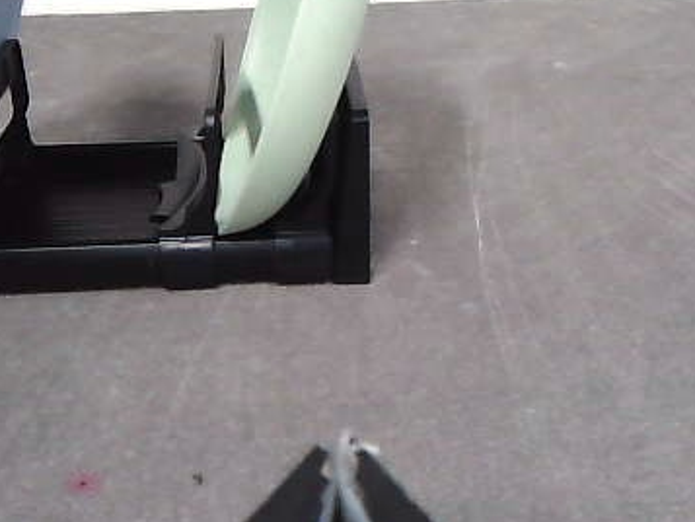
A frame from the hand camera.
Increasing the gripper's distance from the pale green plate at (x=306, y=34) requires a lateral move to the right.
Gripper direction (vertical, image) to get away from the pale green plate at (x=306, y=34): down.
